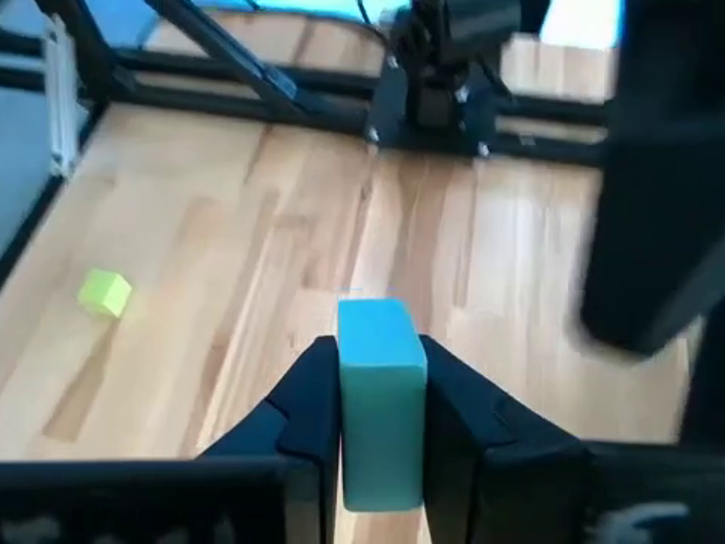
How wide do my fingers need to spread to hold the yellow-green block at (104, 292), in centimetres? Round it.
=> About 4 centimetres.
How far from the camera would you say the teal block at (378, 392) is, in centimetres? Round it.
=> About 8 centimetres.
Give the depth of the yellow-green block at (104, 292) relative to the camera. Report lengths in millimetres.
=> About 419 millimetres.
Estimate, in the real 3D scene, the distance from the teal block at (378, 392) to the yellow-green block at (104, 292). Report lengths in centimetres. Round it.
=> About 39 centimetres.
